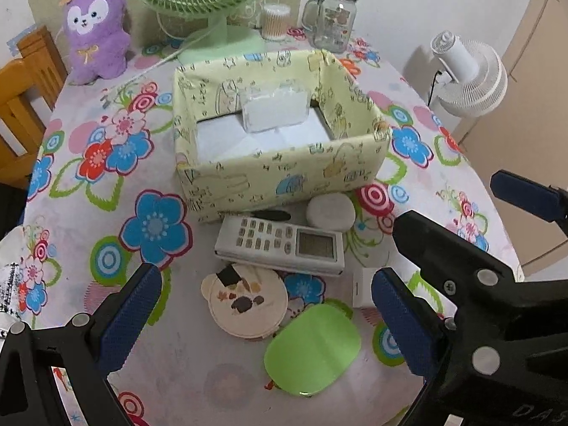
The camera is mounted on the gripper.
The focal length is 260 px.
Comparing the real sizes of the remote @ (263, 243) and the yellow-green fabric box @ (207, 89), the larger is the yellow-green fabric box.
The yellow-green fabric box @ (207, 89) sits, compared with the purple plush @ (94, 13), to the right in the photo.
To reach the remote @ (263, 243), the purple plush @ (94, 13) would have to move horizontally in the image, toward the right.
Looking at the image, the remote @ (263, 243) is positioned relative to the yellow-green fabric box @ (207, 89) in this vertical direction: down.
The vertical direction in the picture that takes the purple plush @ (94, 13) to the yellow-green fabric box @ (207, 89) is down.
